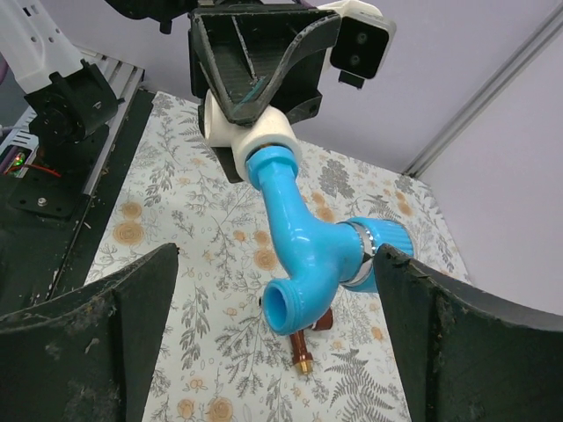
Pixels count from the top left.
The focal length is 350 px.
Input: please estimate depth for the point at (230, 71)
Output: Somewhere near 194 millimetres.
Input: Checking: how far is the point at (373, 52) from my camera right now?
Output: Depth: 270 millimetres.
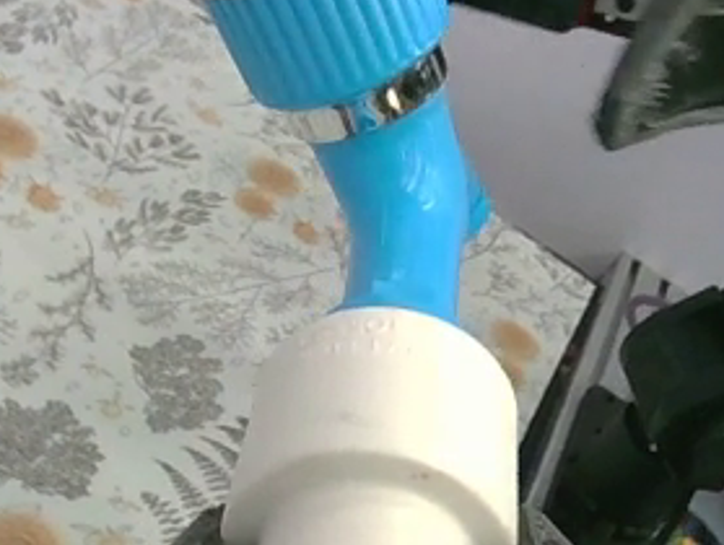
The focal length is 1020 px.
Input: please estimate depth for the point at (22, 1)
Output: Somewhere near 739 millimetres.
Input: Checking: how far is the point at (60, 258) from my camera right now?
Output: Depth: 572 millimetres.
